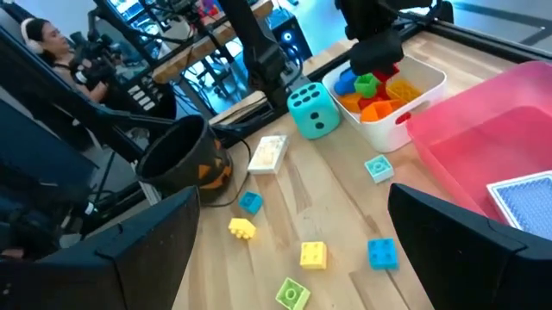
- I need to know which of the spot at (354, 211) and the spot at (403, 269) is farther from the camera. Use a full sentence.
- In this photo, of the spot at (354, 211) and the spot at (403, 269), the more distant one is the spot at (354, 211).
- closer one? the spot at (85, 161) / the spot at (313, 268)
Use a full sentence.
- Of the spot at (85, 161) and the spot at (313, 268), the shallower in depth is the spot at (313, 268).
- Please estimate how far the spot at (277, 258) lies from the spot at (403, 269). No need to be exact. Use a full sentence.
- A string stretched from the spot at (277, 258) to the spot at (403, 269) would measure 18 centimetres.
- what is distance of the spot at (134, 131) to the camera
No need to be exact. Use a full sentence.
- In camera coordinates, the spot at (134, 131) has a depth of 65 centimetres.
